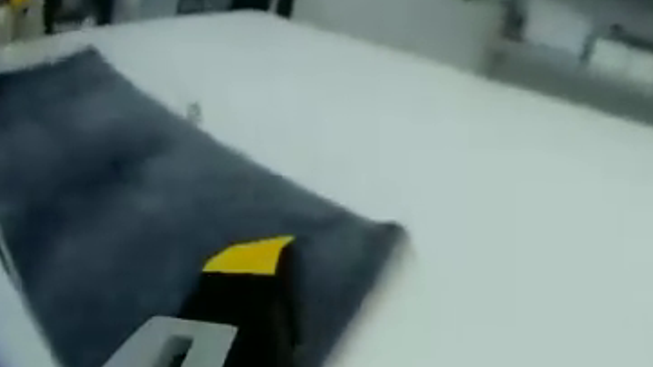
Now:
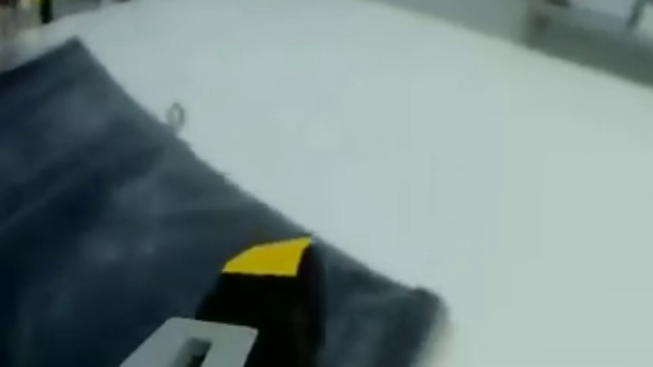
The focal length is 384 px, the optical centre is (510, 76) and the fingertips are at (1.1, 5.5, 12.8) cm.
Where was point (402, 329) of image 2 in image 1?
[374, 246]
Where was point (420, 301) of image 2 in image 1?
[386, 230]
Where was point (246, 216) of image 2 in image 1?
[260, 182]
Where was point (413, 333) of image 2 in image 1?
[381, 247]
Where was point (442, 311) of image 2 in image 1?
[404, 236]
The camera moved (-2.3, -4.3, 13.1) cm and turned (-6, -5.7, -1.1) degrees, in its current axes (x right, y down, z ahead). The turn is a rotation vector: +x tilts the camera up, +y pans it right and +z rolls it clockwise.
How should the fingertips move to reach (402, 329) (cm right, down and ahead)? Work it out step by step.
Match in image 1: (374, 246)
Lens distortion: too large to triangulate
Depth by eye ≈ 19.0 cm
Right of the camera ≈ -6.6 cm
Down from the camera ≈ 15.5 cm
Offset = (right, down, depth) − fingertips = (-6.6, 15.5, 19.0) − (1.1, 5.5, 12.8) = (-7.7, 10.0, 6.2) cm
Would the fingertips close on that exact spot? no
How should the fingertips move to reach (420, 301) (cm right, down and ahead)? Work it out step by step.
Match in image 1: (386, 230)
Lens distortion: too large to triangulate
Depth by eye ≈ 21.5 cm
Right of the camera ≈ -5.9 cm
Down from the camera ≈ 14.7 cm
Offset = (right, down, depth) − fingertips = (-5.9, 14.7, 21.5) − (1.1, 5.5, 12.8) = (-7.0, 9.2, 8.7) cm
Would the fingertips close on that exact spot? no
